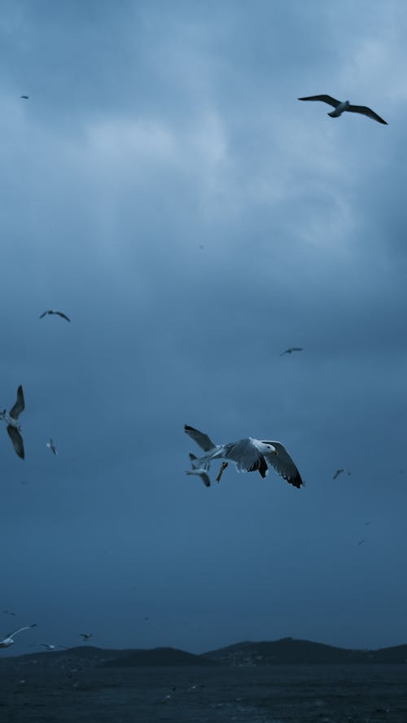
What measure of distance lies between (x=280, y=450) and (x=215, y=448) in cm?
231

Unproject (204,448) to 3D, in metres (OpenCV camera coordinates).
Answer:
(0.03, 2.32, 21.25)

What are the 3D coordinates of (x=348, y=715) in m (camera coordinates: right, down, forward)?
(13.04, 31.74, 71.12)

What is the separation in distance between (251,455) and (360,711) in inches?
2645

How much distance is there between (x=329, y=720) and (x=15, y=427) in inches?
1990

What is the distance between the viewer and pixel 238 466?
17.8m

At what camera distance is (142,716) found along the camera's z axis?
79312 mm

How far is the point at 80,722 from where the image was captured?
238ft

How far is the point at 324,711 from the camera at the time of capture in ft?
252

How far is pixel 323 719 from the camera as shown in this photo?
222 feet

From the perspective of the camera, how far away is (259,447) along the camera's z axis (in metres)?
18.5

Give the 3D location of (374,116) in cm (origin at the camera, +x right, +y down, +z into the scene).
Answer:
(430, -614, 1991)

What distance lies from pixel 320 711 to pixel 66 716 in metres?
24.9

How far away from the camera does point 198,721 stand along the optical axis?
7044 cm

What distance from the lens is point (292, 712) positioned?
77062 mm

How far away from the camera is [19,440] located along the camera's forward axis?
28109 mm
